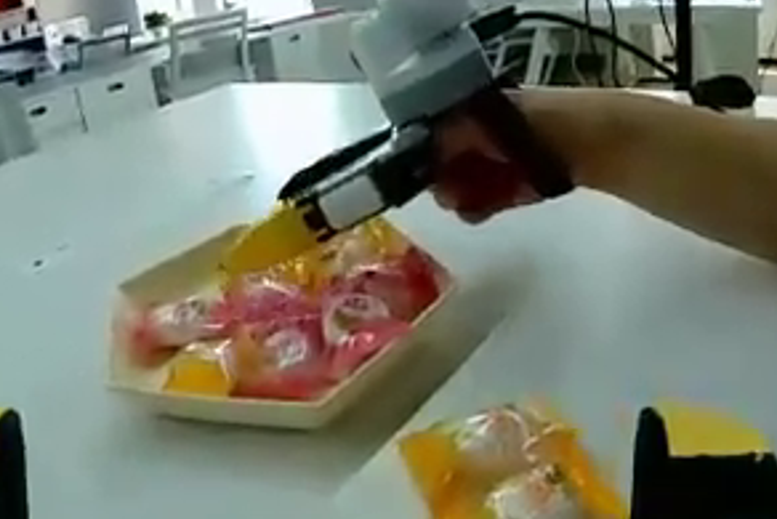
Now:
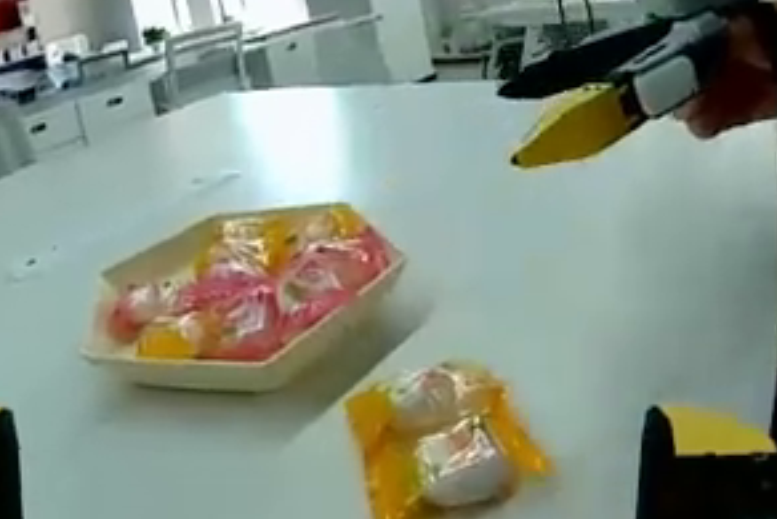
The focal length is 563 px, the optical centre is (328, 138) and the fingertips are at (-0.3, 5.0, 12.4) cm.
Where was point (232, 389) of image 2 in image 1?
[274, 426]
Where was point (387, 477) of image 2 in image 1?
out of view
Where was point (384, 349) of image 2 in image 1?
[435, 382]
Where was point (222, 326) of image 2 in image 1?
[260, 354]
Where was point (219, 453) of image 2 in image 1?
[264, 498]
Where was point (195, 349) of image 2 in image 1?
[232, 382]
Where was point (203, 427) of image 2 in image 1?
[243, 467]
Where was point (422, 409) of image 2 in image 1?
[489, 453]
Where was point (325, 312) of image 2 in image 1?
[379, 346]
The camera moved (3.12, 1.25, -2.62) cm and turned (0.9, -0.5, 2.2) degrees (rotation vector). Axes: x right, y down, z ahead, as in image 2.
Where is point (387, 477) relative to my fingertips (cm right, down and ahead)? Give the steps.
In image 1: out of view, so can't triangulate
Depth ≈ 18.5 cm
Right of the camera ≈ 2.2 cm
Down from the camera ≈ 12.9 cm
Offset = (right, down, depth) − fingertips = (2.2, 12.9, 18.5) − (-0.3, 5.0, 12.4) = (2.5, 7.9, 6.1) cm
Between the fingers? no
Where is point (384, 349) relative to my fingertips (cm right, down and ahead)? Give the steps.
In image 1: (435, 382)
Lens distortion: too large to triangulate
Depth ≈ 29.0 cm
Right of the camera ≈ 3.1 cm
Down from the camera ≈ 11.5 cm
Offset = (right, down, depth) − fingertips = (3.1, 11.5, 29.0) − (-0.3, 5.0, 12.4) = (3.4, 6.5, 16.6) cm
Between the fingers? no
